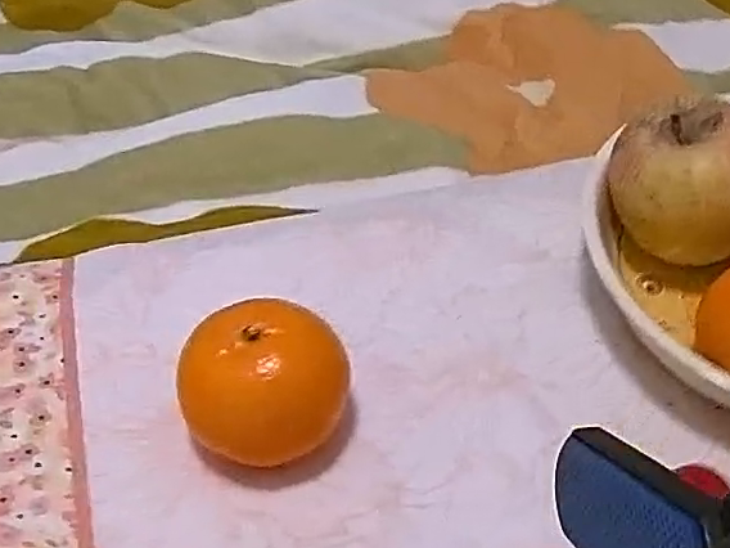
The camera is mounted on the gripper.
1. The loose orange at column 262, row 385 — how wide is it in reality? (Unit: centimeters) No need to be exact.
Approximately 6 cm
